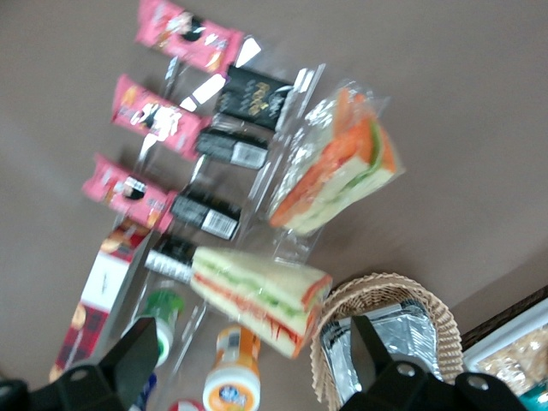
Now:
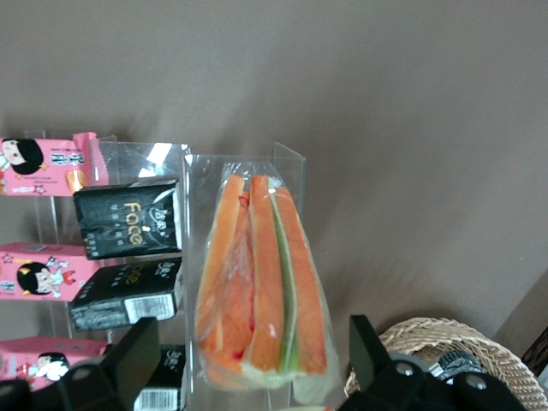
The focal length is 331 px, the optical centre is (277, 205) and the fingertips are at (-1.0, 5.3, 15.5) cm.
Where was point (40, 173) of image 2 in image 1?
[196, 43]
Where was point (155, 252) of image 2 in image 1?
[260, 124]
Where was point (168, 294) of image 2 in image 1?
[263, 152]
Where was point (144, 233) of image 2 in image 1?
[260, 109]
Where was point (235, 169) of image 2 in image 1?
[348, 83]
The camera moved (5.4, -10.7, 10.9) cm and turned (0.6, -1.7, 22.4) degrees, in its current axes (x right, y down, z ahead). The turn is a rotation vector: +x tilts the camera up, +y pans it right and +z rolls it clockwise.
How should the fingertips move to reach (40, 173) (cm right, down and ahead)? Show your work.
Match in image 1: (196, 43)
Lens distortion: small
Corrected for the turn = (196, 43) rotated by (-0.6, 1.7, -22.4) degrees = (152, 89)
Parallax in x = 152 − 40 = 112 px
Pixels from centre = 152 − 277 = -125 px
Depth = (focal length × move right − pixels from centre × move ahead) / parallax = (331 × 5.4 − (-125) × 10.9) / 112 = (1787.4 − (-1362.5)) / 112 = 3149.9 / 112 = 28.1 cm
Right of the camera ≈ -20.4 cm
Down from the camera ≈ -2.8 cm
Offset = (right, down, depth) − fingertips = (-20.4, -2.8, 28.1) − (-1.0, 5.3, 15.5) = (-19.4, -8.1, 12.6) cm
If I closed now, would that point be between the fingertips? no
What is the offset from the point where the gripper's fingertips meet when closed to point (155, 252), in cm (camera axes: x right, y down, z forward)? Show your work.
Match in image 1: (260, 124)
Lens distortion: small
Corrected for the turn = (260, 124) rotated by (-0.6, 1.7, -22.4) degrees = (241, 138)
Parallax in y = 138 − 252 = -114 px
Pixels from centre = 138 − 205 = -67 px
Depth = (focal length × move down − pixels from centre × move ahead) / parallax = (331 × (-10.7) − (-67) × 10.9) / (-114) = (-3541.7 − (-730.3)) / (-114) = -2811.4 / (-114) = 24.7 cm
Right of the camera = (x − centre x) × depth / focal length = (155 − 277) × 24.7 / 331 = -9.1 cm
Down from the camera = (y − centre y) × depth / focal length = (252 − 205) × 24.7 / 331 = 3.5 cm
Offset = (right, down, depth) − fingertips = (-9.1, 3.5, 24.7) − (-1.0, 5.3, 15.5) = (-8.1, -1.8, 9.2) cm
If I closed now, would that point be between the fingertips? no
